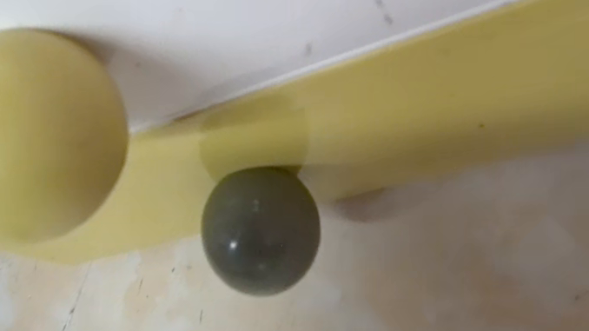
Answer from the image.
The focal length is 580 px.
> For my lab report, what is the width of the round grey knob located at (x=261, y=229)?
27 millimetres.
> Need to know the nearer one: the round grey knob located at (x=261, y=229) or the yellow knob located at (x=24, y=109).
The yellow knob.
